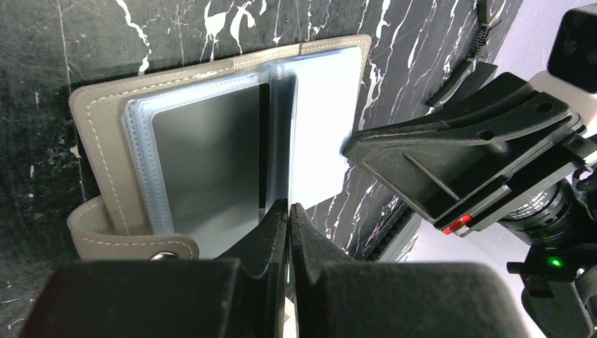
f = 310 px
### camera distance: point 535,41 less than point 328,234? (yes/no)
no

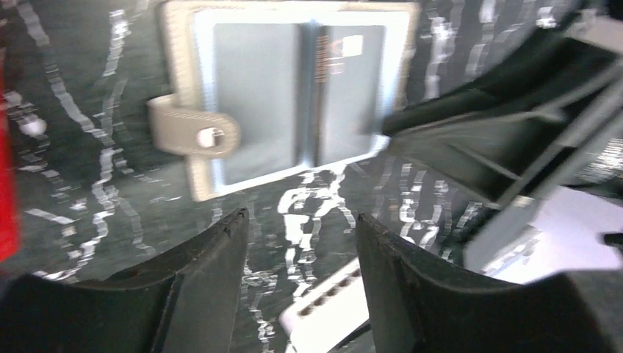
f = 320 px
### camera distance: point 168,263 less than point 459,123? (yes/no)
yes

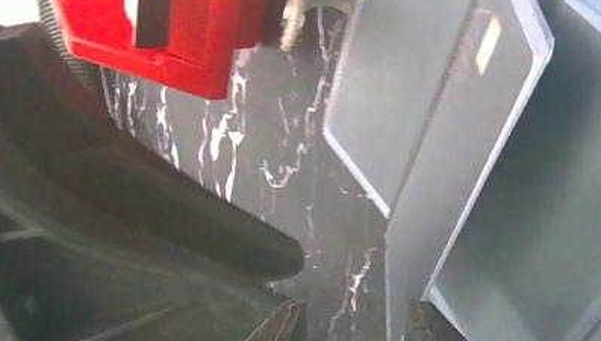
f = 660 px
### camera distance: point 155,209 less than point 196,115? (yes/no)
yes

